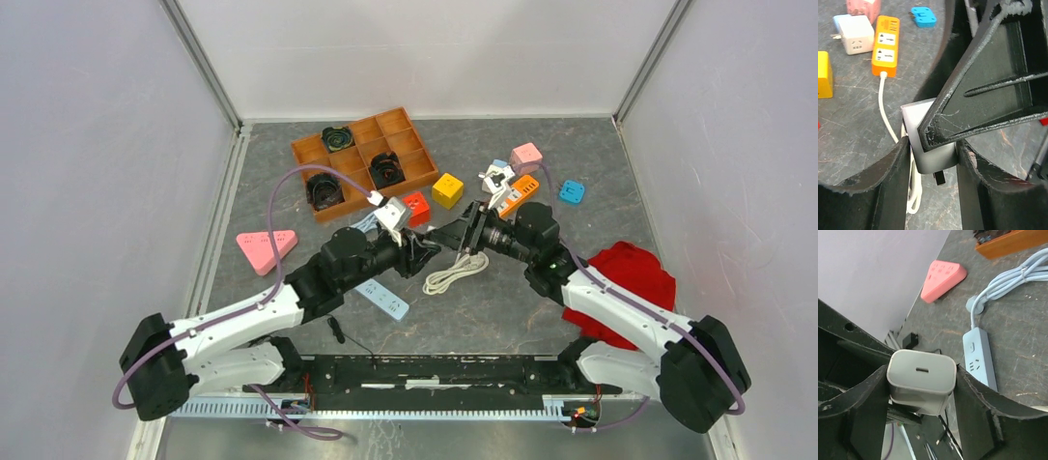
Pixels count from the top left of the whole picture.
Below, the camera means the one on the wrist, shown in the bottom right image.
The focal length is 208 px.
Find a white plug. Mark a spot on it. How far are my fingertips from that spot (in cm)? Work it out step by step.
Where the fingertips would meet: at (921, 369), depth ≈ 15.0 cm
White plug: at (921, 374), depth ≈ 12.8 cm
Forward = object depth − fingertip depth = 12.8 − 15.0 = -2.2 cm
Right of the fingertips ≈ 0.0 cm
Down from the fingertips ≈ 0.1 cm
Straight-line distance = √(forward² + right² + down²) = √((-2.2)² + 0.0² + 0.1²) = 2.2 cm
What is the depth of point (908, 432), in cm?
51.8
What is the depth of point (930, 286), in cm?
55.6
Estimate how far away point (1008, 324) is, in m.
0.37
